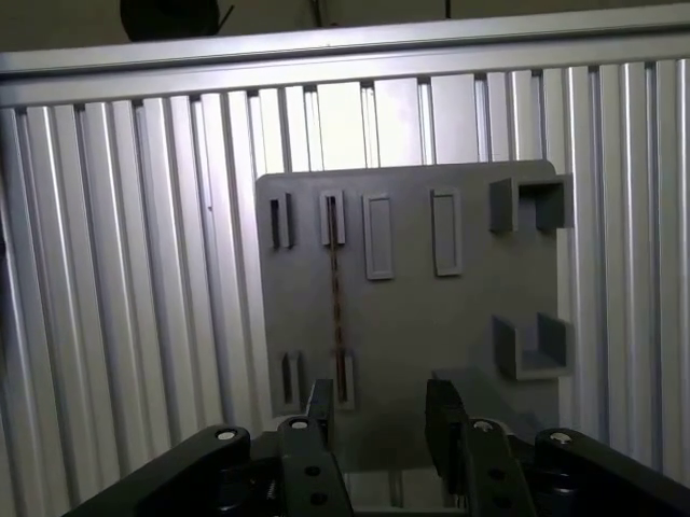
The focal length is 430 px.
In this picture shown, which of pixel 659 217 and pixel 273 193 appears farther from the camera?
pixel 659 217

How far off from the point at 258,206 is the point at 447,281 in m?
0.139

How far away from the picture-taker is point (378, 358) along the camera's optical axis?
29.9 cm

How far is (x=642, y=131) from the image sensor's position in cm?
29.7

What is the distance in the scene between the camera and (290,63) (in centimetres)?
28.9

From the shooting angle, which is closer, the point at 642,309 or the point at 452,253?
the point at 452,253

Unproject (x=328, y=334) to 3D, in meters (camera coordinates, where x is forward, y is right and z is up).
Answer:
(0.297, -0.012, -0.050)

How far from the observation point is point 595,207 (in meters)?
0.300

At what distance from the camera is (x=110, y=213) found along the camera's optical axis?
0.968 ft

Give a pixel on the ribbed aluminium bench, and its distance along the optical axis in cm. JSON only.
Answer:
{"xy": [128, 269], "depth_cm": 29.9}

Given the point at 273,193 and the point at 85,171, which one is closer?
the point at 273,193

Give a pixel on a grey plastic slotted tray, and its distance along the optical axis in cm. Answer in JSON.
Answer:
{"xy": [431, 311], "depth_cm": 29.6}

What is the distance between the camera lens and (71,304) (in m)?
0.299

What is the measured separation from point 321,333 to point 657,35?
0.311m

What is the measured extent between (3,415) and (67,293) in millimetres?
102

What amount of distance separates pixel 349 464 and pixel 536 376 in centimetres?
14.5

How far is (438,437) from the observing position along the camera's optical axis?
12.7 cm

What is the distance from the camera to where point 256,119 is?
0.961 feet

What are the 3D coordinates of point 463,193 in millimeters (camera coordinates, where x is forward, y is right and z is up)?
(289, 80, 47)
